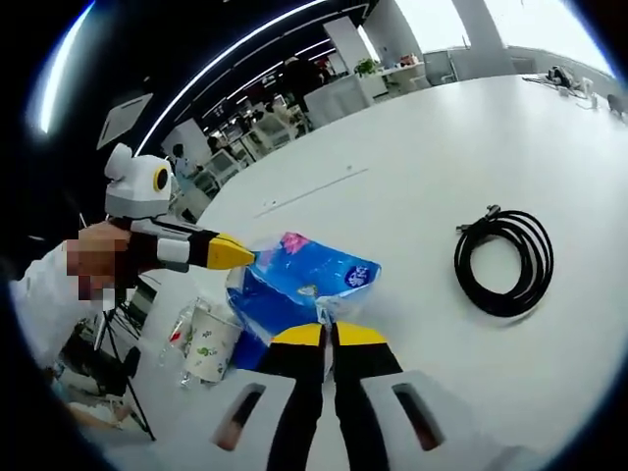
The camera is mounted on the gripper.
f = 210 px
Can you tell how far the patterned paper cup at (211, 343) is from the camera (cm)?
17.8
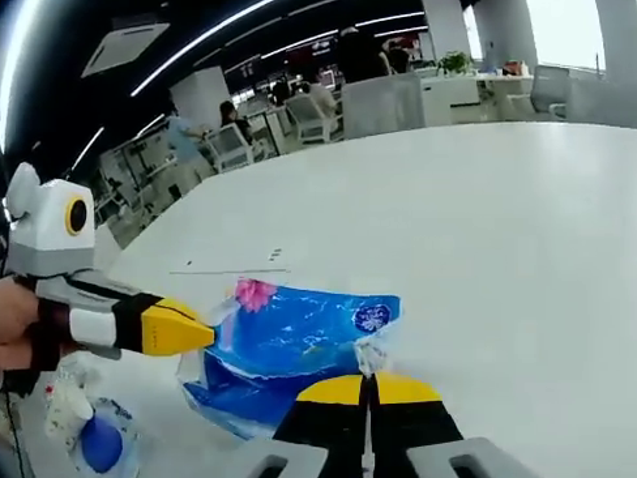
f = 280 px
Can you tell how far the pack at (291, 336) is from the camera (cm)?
15.5
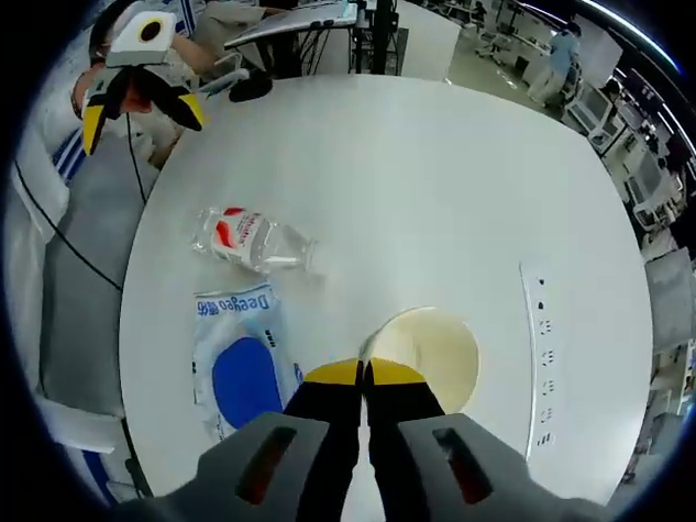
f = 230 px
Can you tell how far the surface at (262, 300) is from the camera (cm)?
21.0
